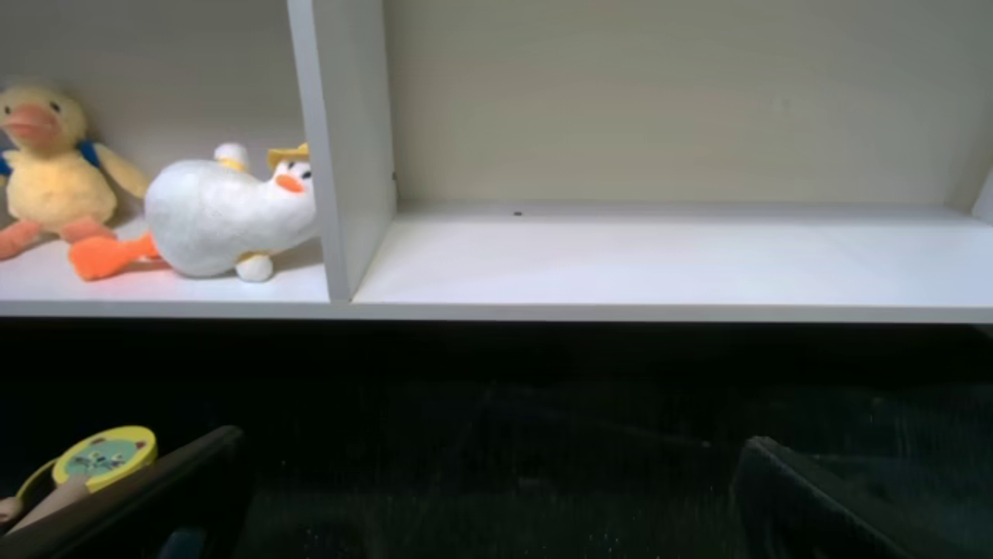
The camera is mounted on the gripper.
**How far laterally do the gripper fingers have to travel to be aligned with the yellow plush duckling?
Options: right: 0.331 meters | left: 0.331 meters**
left: 0.331 meters

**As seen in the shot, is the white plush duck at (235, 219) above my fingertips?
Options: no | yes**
yes

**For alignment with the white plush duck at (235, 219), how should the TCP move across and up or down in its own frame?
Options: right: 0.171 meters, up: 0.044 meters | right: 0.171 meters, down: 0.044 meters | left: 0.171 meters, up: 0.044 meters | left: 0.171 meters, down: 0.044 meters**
left: 0.171 meters, down: 0.044 meters

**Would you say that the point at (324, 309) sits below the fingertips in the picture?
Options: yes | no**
no

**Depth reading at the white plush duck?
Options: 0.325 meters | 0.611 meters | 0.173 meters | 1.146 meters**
0.325 meters

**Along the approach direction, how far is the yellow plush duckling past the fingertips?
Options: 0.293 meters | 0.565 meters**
0.293 meters

